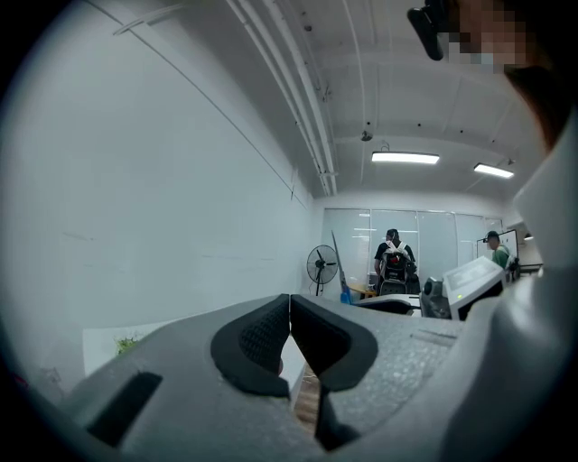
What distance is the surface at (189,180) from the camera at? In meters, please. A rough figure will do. 0.7 m.
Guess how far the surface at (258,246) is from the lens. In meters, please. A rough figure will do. 1.4 m.
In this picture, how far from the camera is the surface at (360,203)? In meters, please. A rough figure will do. 2.9 m.
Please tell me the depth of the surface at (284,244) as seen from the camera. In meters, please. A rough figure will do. 1.9 m.
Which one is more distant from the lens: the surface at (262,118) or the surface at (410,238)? The surface at (410,238).
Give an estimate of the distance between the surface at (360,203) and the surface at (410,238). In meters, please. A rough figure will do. 1.4 m.
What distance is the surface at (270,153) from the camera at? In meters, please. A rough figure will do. 1.5 m.
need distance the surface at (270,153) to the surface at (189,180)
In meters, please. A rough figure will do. 1.1 m.
